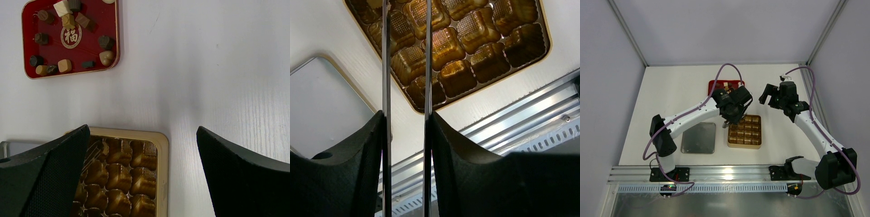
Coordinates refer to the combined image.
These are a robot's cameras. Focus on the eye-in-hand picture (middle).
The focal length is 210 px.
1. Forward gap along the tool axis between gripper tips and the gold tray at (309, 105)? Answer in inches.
4.4 in
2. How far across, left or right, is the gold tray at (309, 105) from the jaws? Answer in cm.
left: 15.6 cm
